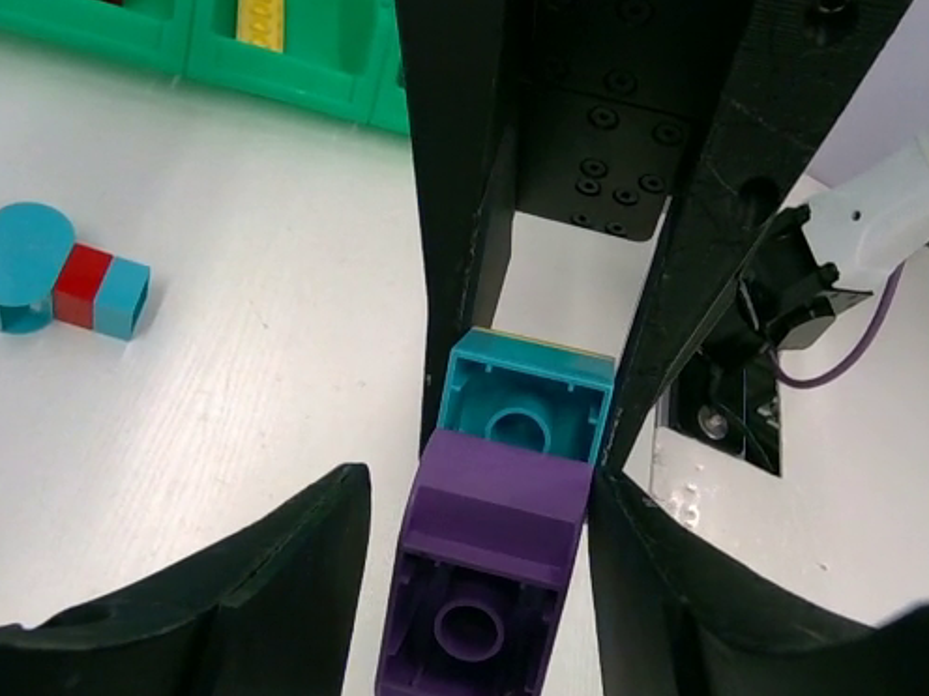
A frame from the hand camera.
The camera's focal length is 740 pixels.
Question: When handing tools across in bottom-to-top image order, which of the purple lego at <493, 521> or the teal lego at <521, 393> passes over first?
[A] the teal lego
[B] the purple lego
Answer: [B]

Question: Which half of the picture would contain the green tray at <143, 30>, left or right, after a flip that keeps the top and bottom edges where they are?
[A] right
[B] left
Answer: [A]

